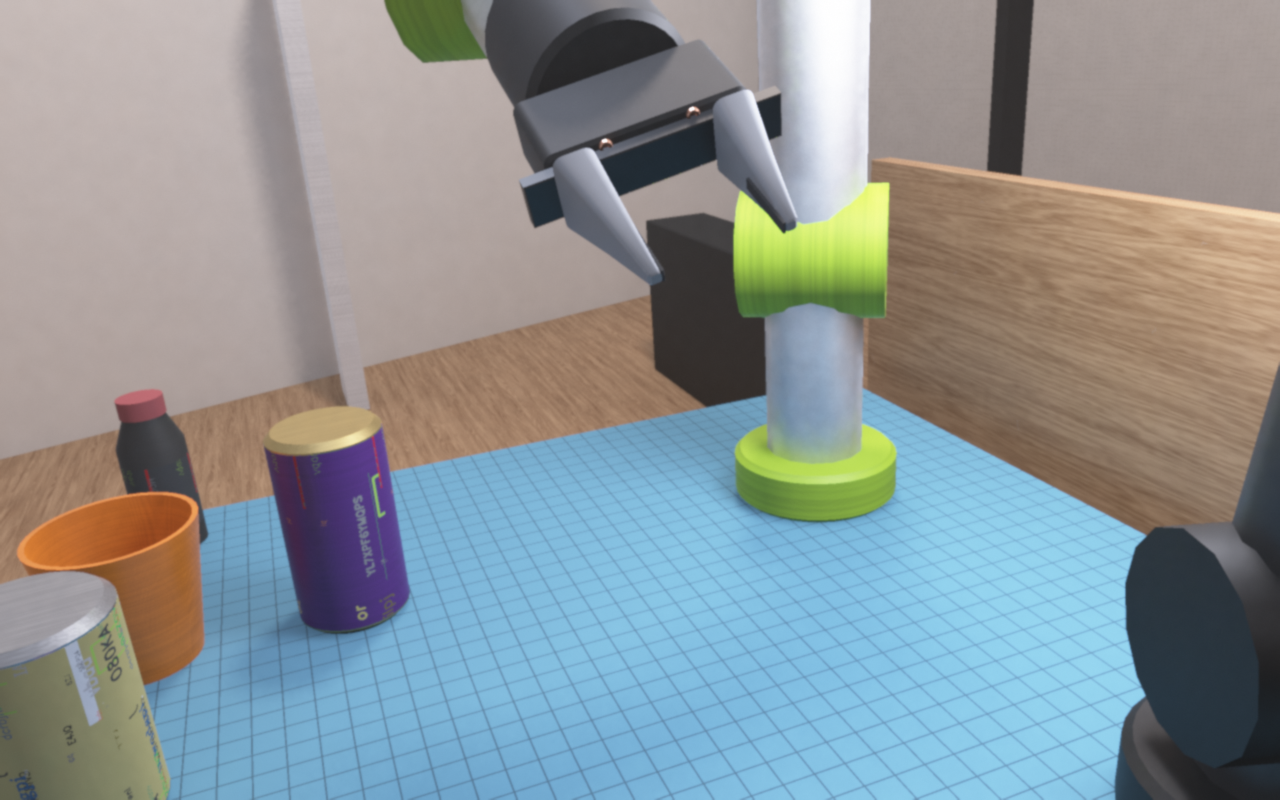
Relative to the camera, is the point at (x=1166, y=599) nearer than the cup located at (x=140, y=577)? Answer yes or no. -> Yes
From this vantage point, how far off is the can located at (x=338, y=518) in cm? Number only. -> 55
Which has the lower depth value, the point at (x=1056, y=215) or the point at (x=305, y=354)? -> point at (x=1056, y=215)
